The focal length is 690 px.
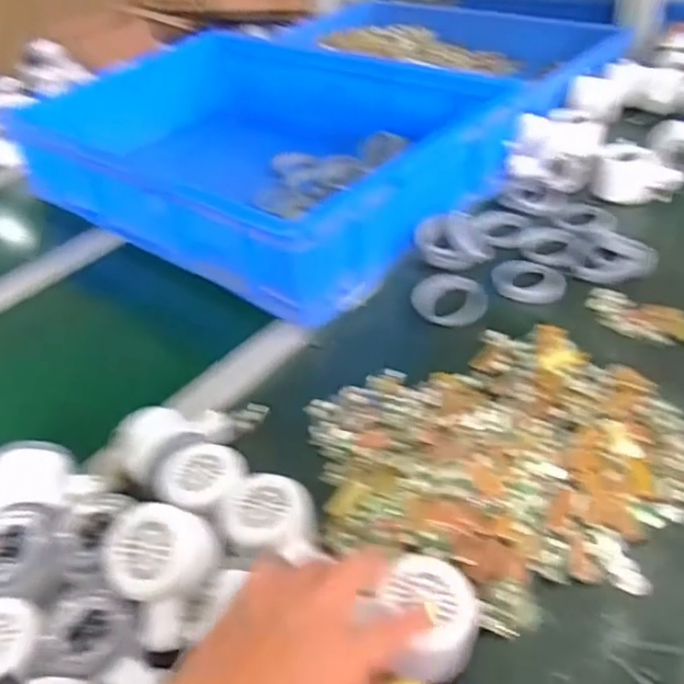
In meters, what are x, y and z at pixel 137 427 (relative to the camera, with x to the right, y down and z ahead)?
(-0.158, 0.066, 0.536)

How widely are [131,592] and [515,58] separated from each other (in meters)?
1.099

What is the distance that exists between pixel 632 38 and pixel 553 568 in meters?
0.909

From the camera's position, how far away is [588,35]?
110.6 centimetres

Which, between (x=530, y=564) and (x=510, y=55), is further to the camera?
(x=510, y=55)

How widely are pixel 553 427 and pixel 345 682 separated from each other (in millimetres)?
294

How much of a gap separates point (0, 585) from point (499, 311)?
467 millimetres

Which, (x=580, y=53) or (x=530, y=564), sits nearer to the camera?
(x=530, y=564)

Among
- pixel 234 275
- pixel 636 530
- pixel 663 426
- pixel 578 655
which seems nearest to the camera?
pixel 578 655

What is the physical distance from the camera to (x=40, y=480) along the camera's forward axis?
20.48 inches

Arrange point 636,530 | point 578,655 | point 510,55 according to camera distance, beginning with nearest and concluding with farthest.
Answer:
point 578,655
point 636,530
point 510,55

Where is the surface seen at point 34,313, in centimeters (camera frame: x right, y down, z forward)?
(-35.1, -3.3, 78.7)

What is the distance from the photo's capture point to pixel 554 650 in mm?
442

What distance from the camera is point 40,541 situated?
476mm

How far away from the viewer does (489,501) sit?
497 millimetres

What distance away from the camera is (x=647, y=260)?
704mm

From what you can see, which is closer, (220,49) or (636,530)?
(636,530)

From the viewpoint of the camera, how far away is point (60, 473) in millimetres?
529

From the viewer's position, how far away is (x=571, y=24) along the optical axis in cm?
112.3

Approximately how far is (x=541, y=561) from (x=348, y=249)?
0.343m

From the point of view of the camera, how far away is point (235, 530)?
1.558 feet

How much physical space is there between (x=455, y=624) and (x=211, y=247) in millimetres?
484

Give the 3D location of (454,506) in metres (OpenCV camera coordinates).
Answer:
(0.079, 0.114, 0.491)
